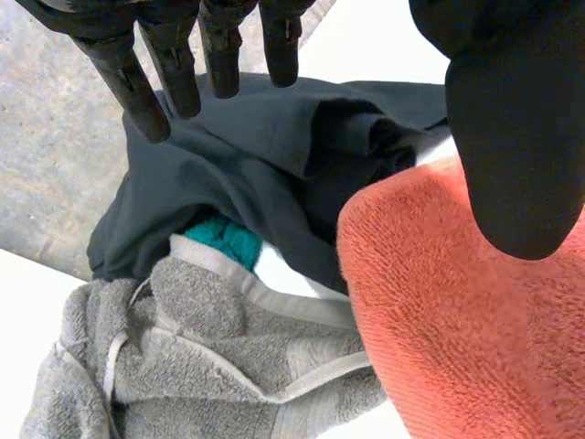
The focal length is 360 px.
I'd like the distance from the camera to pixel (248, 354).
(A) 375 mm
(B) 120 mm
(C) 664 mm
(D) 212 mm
(D)
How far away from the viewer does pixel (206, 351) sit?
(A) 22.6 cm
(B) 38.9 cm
(A)
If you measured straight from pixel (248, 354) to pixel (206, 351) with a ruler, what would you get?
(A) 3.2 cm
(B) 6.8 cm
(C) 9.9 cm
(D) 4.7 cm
(A)
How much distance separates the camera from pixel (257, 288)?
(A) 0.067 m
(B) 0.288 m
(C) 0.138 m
(B)
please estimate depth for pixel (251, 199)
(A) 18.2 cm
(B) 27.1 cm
(B)
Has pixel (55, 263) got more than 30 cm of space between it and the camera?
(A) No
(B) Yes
(B)
